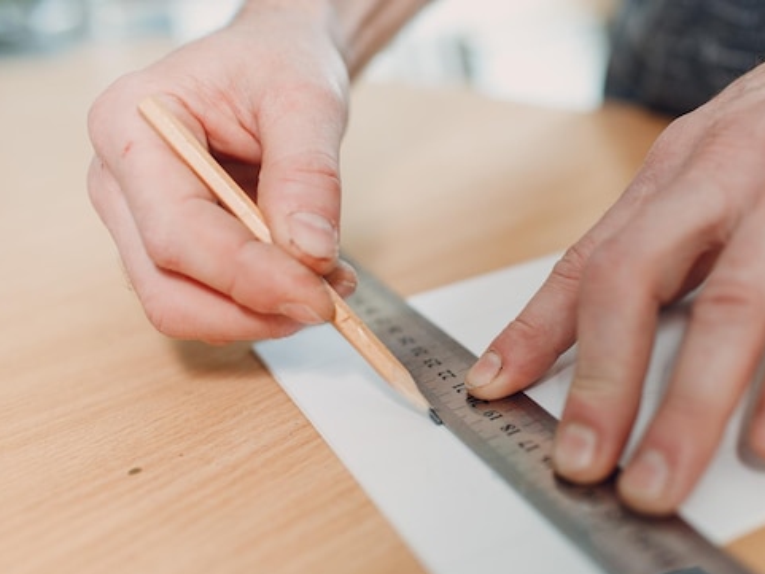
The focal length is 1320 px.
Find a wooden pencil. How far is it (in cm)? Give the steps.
Location: (263, 234)
Edges: (145, 100), (428, 409)
Size in pixels = sqrt((428 - 145)^2 + (409 - 100)^2) = 419 px
Actual size: about 11.8 cm
Depth = focal length * actual size / size in pixels = 1320 * 11.8 / 419 = 37.2 cm
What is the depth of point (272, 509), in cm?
32.7
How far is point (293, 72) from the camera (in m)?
0.420
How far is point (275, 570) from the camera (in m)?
0.308
